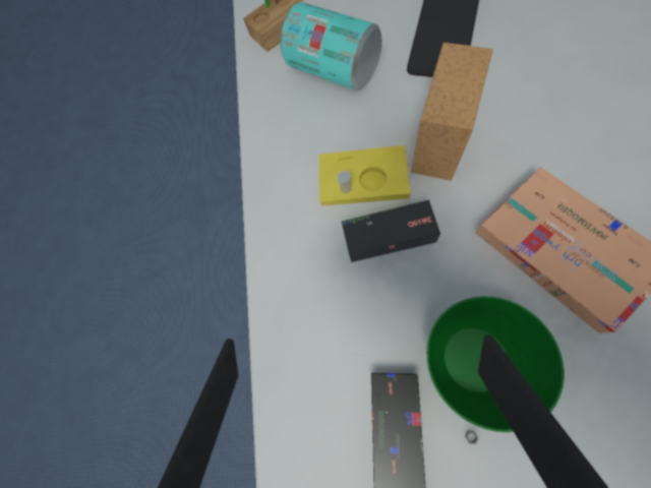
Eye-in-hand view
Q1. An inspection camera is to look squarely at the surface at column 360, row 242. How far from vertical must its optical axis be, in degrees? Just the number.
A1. 0

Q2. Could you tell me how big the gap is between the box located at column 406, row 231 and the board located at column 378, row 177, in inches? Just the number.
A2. 0.7

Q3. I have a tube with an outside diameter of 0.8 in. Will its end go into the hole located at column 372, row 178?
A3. yes

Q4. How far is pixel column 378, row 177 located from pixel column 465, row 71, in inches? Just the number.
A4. 5.3

